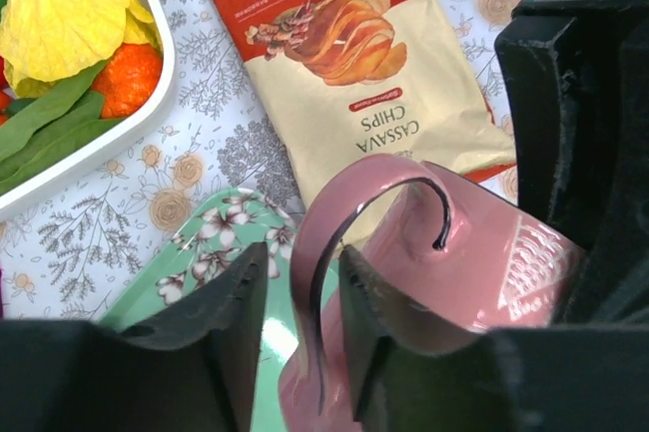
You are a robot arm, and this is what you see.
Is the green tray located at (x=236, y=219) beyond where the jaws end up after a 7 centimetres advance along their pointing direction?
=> Yes
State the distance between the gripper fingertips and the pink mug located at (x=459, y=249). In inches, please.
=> 2.1 inches away.
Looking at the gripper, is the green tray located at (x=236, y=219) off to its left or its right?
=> My answer: left.
